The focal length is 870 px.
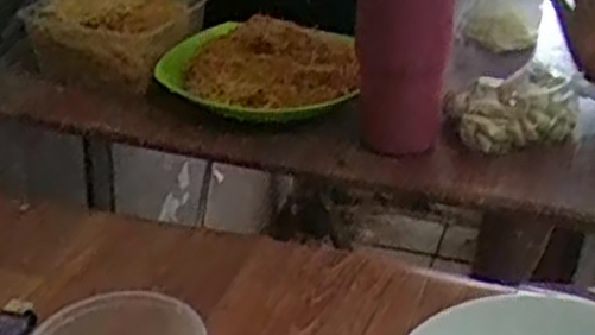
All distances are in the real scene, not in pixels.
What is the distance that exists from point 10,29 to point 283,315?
0.603 metres

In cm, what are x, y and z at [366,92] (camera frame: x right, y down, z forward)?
(6.6, -7.3, 83.7)

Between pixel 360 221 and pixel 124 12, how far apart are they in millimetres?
348

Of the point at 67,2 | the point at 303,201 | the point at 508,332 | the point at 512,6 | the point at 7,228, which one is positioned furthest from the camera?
the point at 512,6

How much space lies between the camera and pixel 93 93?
3.042 ft

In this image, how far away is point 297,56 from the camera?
2.970 feet

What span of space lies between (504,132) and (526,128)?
22 millimetres

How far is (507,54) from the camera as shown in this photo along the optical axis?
105.3 centimetres

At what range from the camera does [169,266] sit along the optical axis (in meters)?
0.643

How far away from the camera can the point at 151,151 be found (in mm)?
897

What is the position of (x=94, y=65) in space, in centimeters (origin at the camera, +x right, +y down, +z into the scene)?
(-20.6, -10.4, 90.6)

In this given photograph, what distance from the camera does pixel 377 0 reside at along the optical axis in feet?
2.484

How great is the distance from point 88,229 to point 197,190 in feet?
0.702

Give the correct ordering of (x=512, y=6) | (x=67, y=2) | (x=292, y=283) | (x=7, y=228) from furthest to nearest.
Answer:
(x=512, y=6) → (x=67, y=2) → (x=7, y=228) → (x=292, y=283)

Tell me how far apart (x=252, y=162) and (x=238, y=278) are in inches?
9.73

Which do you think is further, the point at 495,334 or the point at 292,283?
the point at 292,283

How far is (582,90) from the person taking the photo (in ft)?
2.801

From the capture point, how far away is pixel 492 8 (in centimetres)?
101.9

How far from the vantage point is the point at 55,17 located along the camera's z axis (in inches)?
35.88

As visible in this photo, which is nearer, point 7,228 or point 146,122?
point 7,228

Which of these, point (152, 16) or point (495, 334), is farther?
point (152, 16)

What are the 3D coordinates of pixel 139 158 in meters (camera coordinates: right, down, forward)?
(-0.160, -0.009, 0.905)

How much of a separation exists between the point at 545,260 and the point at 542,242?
19mm
